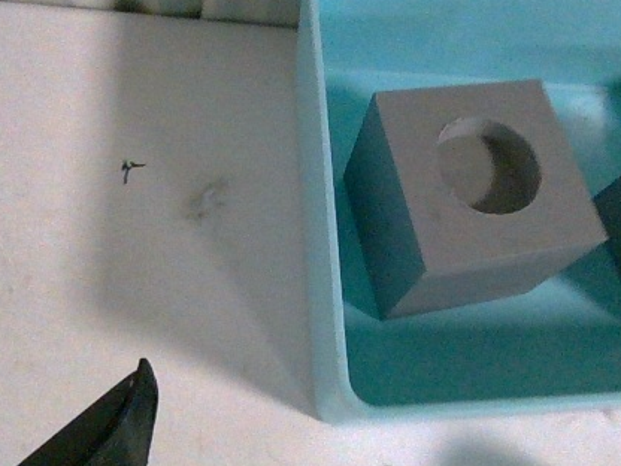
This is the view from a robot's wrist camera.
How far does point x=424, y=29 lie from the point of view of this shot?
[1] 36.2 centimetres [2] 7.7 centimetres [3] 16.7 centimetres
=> [1] 36.2 centimetres
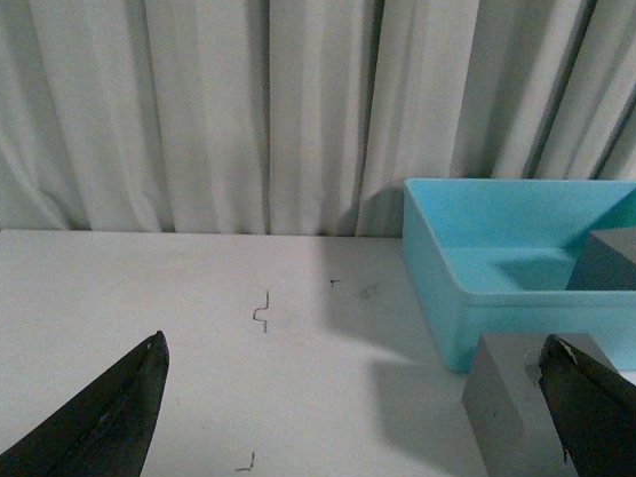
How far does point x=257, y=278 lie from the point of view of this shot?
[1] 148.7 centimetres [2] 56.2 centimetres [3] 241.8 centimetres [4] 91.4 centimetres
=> [2] 56.2 centimetres
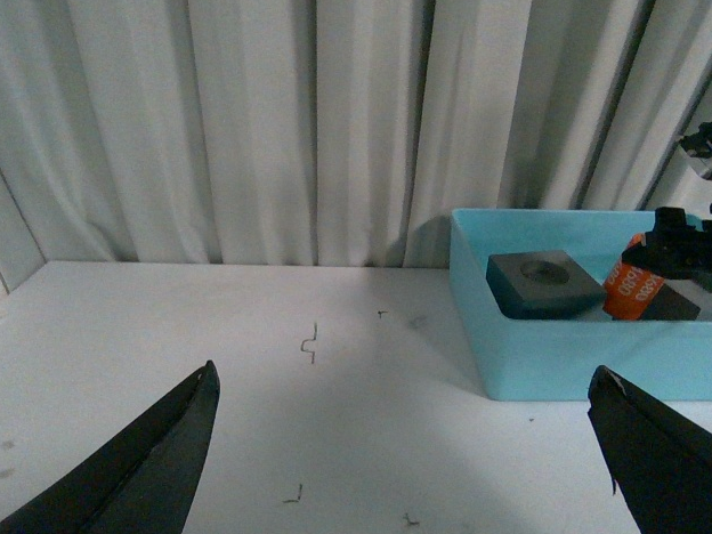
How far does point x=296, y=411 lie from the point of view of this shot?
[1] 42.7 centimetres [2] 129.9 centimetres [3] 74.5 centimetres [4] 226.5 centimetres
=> [1] 42.7 centimetres
